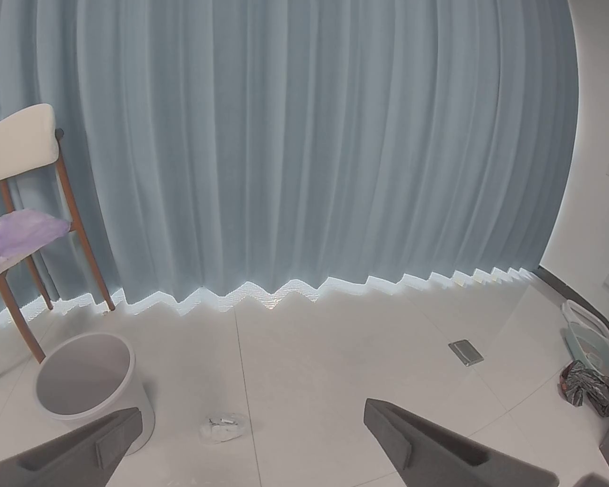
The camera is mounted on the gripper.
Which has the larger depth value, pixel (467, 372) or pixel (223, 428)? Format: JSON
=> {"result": "pixel (467, 372)"}
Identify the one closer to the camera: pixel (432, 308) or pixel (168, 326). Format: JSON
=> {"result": "pixel (168, 326)"}
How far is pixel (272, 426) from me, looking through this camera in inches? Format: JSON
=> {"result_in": 19.5}
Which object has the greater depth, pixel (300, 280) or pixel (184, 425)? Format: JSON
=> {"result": "pixel (300, 280)"}
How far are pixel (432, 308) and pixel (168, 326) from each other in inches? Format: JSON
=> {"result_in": 43.7}
